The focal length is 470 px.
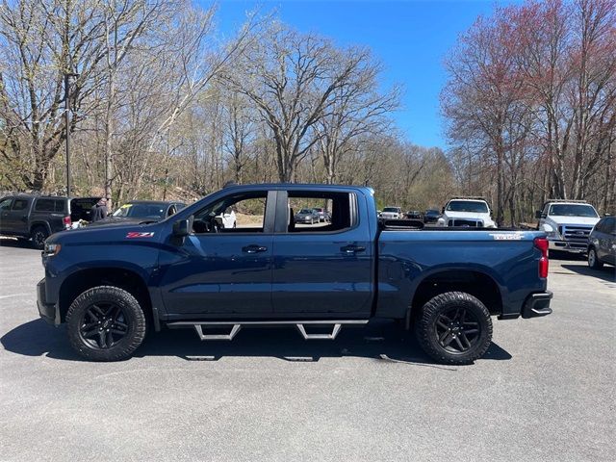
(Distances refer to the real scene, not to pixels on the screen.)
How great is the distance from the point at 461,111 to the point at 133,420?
117 ft

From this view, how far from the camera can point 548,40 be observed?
28.0 metres

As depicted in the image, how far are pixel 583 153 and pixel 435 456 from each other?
2991 cm

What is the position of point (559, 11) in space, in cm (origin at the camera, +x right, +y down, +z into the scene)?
(1461, -1276, 2733)

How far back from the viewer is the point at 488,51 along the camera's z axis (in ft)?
106

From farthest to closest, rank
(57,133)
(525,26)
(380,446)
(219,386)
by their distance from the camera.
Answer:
(525,26) → (57,133) → (219,386) → (380,446)

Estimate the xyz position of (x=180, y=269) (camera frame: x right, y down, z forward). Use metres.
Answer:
(-1.33, 0.40, 4.93)

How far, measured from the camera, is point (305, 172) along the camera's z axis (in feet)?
233

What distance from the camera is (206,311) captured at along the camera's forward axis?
196 inches

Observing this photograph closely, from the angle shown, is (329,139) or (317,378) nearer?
(317,378)

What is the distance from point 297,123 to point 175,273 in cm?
4088

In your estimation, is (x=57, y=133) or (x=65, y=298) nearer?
(x=65, y=298)

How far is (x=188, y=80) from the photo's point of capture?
2641 centimetres

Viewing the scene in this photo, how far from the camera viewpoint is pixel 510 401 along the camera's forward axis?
4.20 m

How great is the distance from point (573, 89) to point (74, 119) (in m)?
27.8

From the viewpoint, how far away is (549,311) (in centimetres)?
523

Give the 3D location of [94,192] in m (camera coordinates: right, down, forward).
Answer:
(-13.67, -2.44, 30.19)

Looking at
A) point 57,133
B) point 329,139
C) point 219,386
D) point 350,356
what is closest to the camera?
point 219,386

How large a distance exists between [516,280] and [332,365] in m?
2.19

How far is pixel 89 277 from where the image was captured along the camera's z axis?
17.2 ft

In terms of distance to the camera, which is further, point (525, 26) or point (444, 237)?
point (525, 26)

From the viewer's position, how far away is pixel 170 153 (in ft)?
106

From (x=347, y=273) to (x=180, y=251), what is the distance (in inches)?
69.9
